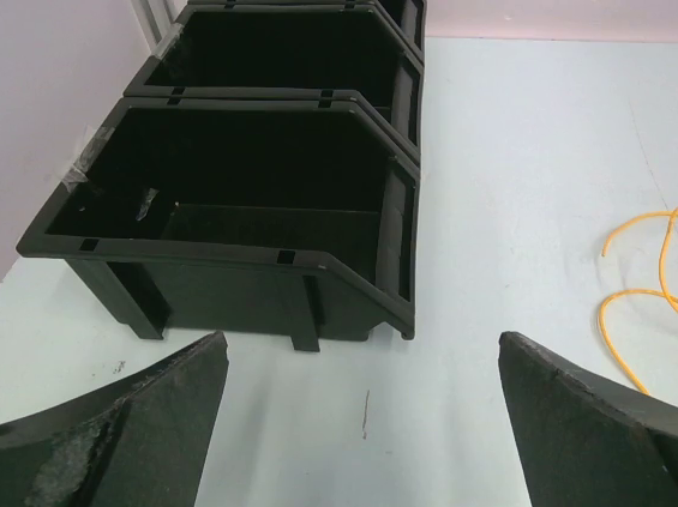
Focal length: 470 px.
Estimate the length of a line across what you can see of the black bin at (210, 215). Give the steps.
Physical size ≈ 19.1 cm
Edge pixels: (36, 216), (415, 229)
Size in the image = √((415 − 36)² + (229 − 216)²) = 379 px
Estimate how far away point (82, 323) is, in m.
0.28
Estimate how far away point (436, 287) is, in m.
0.29
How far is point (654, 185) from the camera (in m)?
0.33
